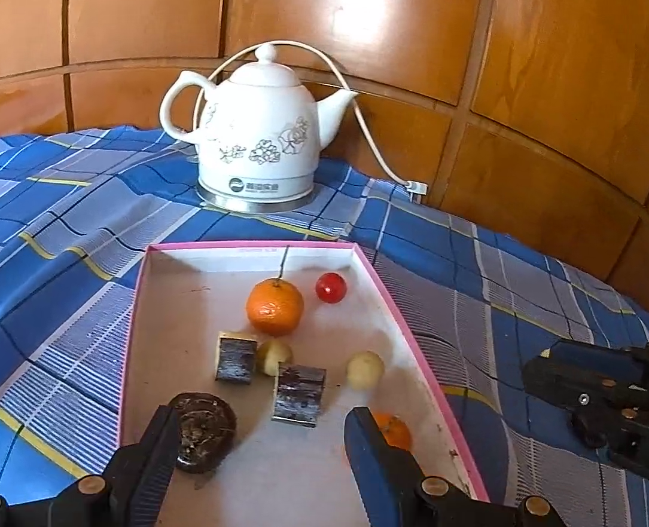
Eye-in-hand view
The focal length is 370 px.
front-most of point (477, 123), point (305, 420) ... point (305, 420)
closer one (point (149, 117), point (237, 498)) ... point (237, 498)
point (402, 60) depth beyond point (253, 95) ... 110 mm
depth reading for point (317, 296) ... 306 mm
